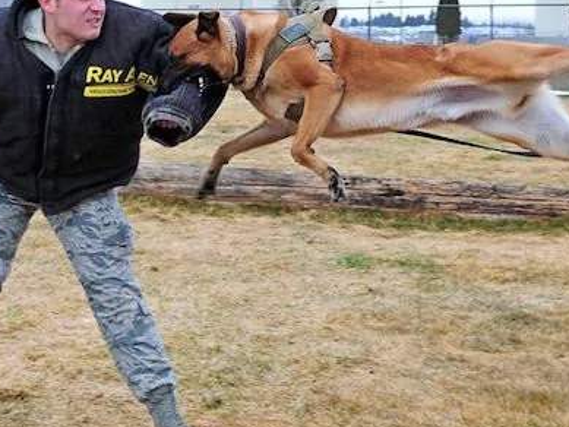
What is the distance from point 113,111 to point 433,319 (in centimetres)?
283

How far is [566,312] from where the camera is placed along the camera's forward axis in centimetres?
609

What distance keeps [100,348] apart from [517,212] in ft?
13.9

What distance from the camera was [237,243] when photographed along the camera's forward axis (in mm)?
7772

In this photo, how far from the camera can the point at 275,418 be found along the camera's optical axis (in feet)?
14.5

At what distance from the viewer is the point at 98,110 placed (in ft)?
11.8

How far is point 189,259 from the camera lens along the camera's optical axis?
7.30 meters

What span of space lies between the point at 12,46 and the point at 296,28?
2.30 meters

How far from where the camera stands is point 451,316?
5.98 meters

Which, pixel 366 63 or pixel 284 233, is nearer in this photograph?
pixel 366 63

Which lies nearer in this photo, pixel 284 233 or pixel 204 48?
pixel 204 48

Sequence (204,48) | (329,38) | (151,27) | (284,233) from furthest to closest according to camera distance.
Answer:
(284,233) > (329,38) > (204,48) > (151,27)

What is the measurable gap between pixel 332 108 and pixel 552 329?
1691 mm

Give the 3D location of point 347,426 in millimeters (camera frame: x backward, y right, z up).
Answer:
(-4347, 257, -868)

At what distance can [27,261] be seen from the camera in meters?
7.21

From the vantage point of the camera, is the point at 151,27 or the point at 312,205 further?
the point at 312,205

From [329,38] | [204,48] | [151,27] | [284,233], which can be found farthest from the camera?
[284,233]

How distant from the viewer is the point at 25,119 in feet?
11.8

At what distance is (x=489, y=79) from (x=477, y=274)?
1560 millimetres

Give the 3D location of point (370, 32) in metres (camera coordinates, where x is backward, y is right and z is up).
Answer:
(-27.74, 2.25, 4.72)

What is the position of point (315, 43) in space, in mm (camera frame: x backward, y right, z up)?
(-5758, 166, 923)

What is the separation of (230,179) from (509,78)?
371cm

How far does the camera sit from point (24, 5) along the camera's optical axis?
364cm
